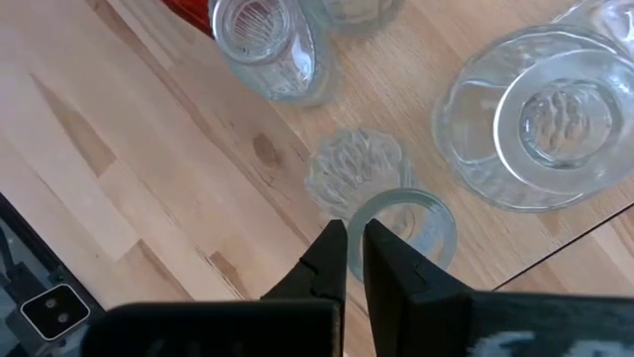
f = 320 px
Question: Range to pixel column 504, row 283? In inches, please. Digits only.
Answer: 8

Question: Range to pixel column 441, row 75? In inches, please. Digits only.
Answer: 8

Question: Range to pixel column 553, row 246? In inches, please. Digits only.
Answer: 8

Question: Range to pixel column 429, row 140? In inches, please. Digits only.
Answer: 8

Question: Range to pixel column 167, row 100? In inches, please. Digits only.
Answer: 11

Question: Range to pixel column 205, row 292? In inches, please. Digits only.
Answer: 12

